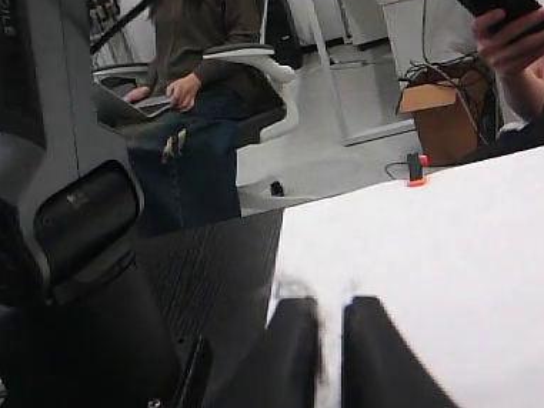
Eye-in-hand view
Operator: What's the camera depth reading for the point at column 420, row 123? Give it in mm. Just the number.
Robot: 2239
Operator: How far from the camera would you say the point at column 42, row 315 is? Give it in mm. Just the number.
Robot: 394
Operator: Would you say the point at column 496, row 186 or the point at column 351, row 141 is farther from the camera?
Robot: point at column 351, row 141
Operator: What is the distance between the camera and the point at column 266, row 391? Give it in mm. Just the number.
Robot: 88
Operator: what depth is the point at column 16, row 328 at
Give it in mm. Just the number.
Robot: 406
